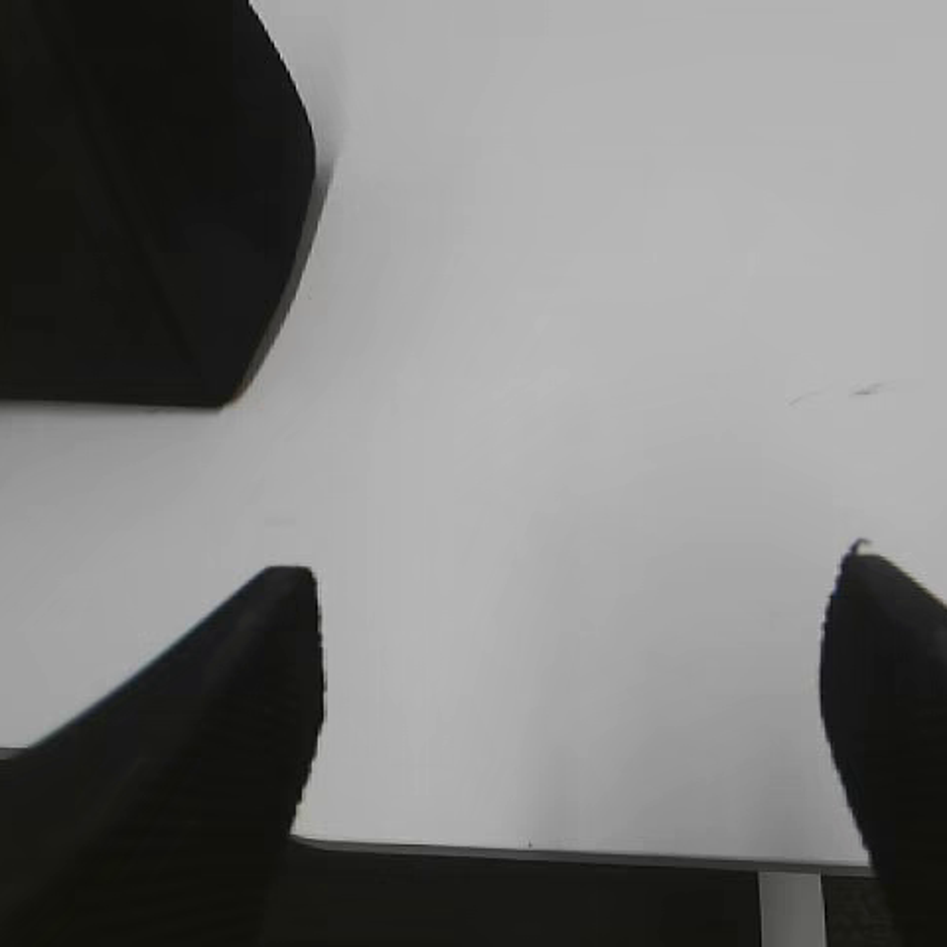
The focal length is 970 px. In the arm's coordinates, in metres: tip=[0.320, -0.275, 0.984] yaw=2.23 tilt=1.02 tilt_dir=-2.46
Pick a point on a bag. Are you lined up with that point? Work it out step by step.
Bag: pixel (109, 198)
Where the gripper would land, going straight down: (592, 897)
Gap right in the picture ≈ -0.150 m
Gap up in the picture ≈ 0.195 m
Picture right, in the arm's axes = (cos(yaw), sin(yaw)) = (cos(2.23), sin(2.23)) = (-0.612, 0.790)
Picture up, in the arm's axes = (-sin(yaw), cos(yaw)) = (-0.790, -0.612)
Move = gap right · picture right + gap up · picture up = -0.150 · (-0.612, 0.790) + 0.195 · (-0.790, -0.612) = (-0.062, -0.238) m
Goal = tip + move = (0.320, -0.275) + (-0.062, -0.238) = (0.258, -0.513) m
Distance to move = √((-0.062)² + (-0.238)²) = 0.246 m
Lined up (within 0.02 m)? 0.246 ≥ 0.02, so no
